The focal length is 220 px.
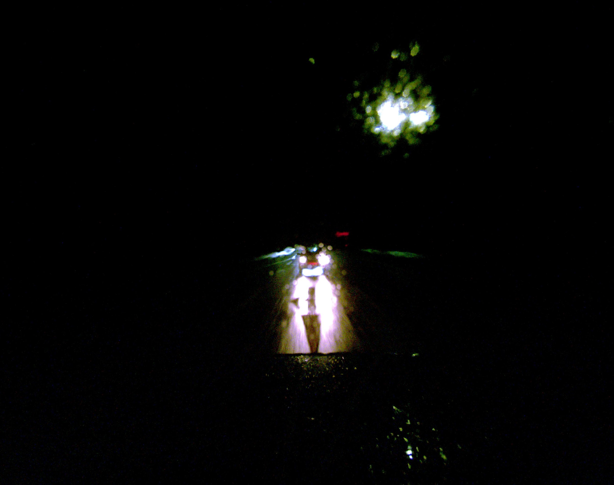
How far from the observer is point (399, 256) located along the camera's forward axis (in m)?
15.6

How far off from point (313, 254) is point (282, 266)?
14.7ft

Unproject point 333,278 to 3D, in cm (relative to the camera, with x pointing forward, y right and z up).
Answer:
(1025, 122, -159)

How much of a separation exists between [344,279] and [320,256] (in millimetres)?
3514

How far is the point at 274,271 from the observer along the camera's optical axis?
1315cm

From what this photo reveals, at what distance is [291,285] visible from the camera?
898 cm

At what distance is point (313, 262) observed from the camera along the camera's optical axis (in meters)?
12.8

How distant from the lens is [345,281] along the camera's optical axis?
9.33 meters

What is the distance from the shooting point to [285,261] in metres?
19.9

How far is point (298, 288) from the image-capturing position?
8101 mm

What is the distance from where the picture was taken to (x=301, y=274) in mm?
11956

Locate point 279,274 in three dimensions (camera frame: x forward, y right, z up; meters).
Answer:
(12.16, -1.61, -1.66)

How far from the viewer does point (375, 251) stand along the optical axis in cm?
2167

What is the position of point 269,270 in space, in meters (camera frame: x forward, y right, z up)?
(14.24, -2.56, -1.68)
